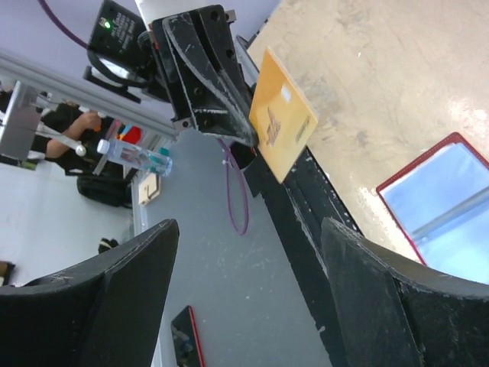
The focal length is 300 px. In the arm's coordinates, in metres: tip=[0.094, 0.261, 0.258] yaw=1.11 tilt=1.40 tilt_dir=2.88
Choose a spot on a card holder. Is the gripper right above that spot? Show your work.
Card holder: at (435, 198)
Spot straight below the gripper: (432, 274)
Error right in the picture ≈ 0.022 m
Error up in the picture ≈ 0.072 m
Picture right, in the arm's axes = (cos(yaw), sin(yaw)) = (cos(1.11), sin(1.11)) = (0.445, 0.896)
Picture up, in the arm's axes = (-sin(yaw), cos(yaw)) = (-0.896, 0.445)
Move = error right · picture right + error up · picture up = 0.022 · (0.445, 0.896) + 0.072 · (-0.896, 0.445) = (-0.055, 0.052) m
New position = tip + move = (0.094, 0.261) + (-0.055, 0.052) = (0.039, 0.313) m
Length of the move = √((-0.055)² + 0.052²) = 0.076 m
Lined up (within 0.02 m)? 0.076 ≥ 0.02, so no
